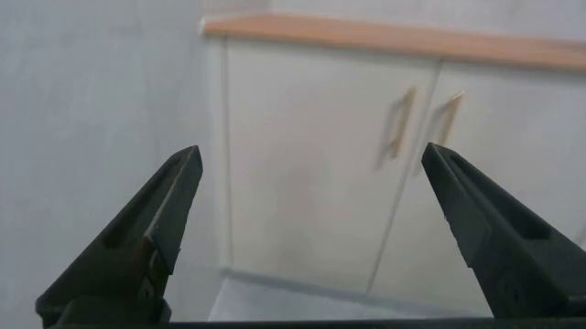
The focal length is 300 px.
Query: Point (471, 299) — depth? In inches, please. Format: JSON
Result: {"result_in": 31.6}
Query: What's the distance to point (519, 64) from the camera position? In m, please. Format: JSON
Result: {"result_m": 0.498}
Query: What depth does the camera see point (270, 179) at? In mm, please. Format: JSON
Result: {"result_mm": 684}
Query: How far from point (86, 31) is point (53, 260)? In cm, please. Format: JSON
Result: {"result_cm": 24.0}
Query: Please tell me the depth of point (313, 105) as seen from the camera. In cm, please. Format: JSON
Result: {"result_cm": 58.8}
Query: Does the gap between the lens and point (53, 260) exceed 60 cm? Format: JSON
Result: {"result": false}
